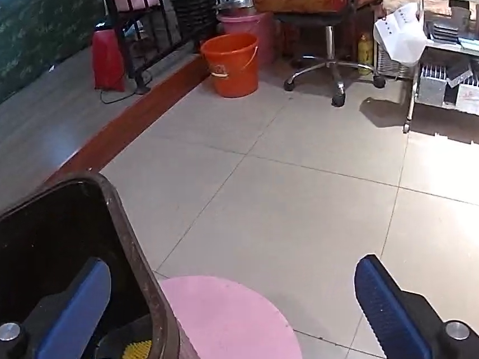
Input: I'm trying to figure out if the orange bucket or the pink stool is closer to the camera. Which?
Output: The pink stool
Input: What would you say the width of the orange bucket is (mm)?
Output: Approx. 245 millimetres
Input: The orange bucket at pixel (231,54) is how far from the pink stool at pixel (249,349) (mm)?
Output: Approx. 1353 millimetres
